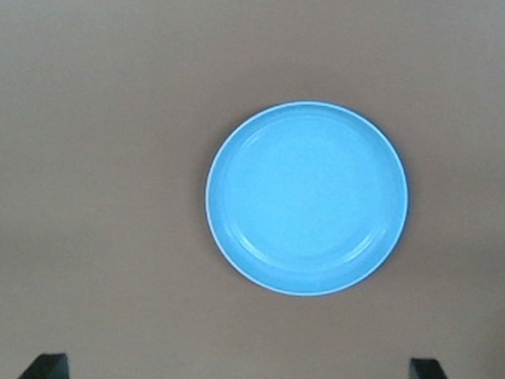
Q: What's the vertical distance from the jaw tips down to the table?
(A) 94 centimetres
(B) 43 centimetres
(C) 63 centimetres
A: (B) 43 centimetres
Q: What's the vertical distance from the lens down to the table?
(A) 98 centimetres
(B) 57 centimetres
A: (B) 57 centimetres
